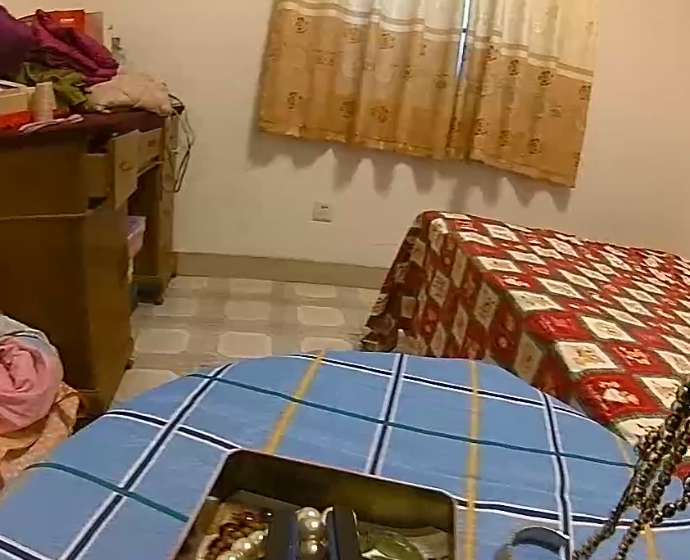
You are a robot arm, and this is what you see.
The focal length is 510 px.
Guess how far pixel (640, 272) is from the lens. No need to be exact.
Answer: Roughly 131 centimeters from the viewpoint.
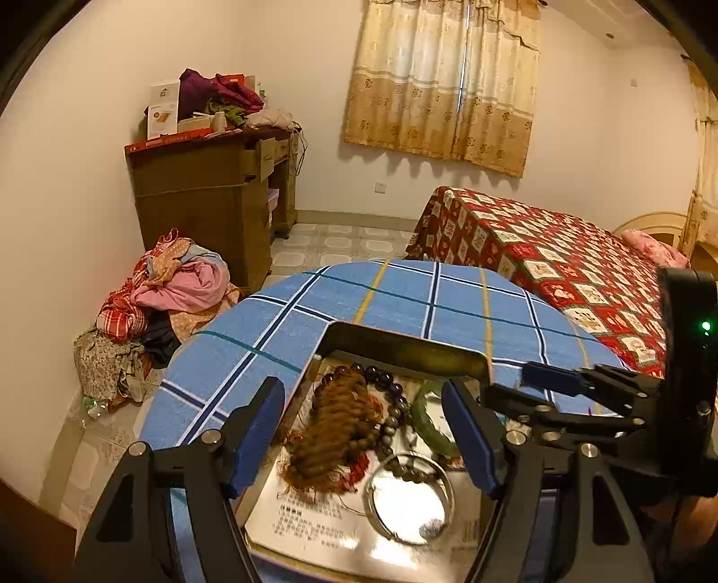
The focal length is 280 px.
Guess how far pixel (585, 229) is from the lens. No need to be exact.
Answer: Roughly 116 centimeters from the viewpoint.
